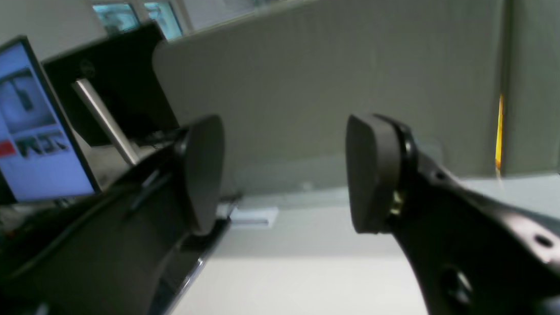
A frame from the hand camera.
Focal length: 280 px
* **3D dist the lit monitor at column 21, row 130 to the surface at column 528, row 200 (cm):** 125
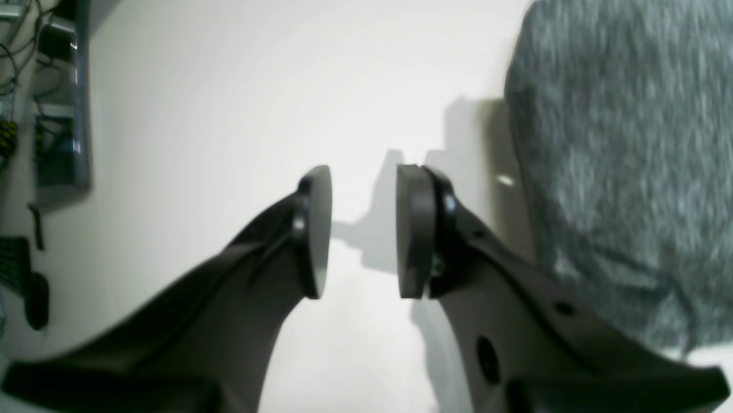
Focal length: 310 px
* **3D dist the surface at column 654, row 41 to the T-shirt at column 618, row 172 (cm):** 4
